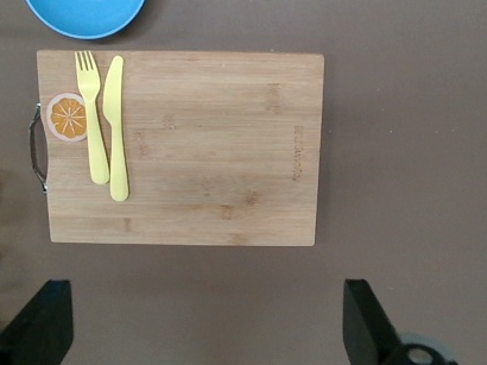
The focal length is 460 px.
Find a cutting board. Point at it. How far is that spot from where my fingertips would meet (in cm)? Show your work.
Where the fingertips would meet: pixel (208, 289), depth ≈ 16.4 cm
Cutting board: pixel (179, 146), depth ≈ 54.5 cm
Ahead = object depth − fingertip depth = 54.5 − 16.4 = 38.1 cm
Right of the fingertips ≈ -5.8 cm
Down from the fingertips ≈ -2.6 cm
Distance = √(ahead² + right² + down²) = √(38.1² + (-5.8)² + (-2.6)²) = 38.6 cm
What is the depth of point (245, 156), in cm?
54.8
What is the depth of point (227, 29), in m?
0.530
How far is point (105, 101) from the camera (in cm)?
52.9
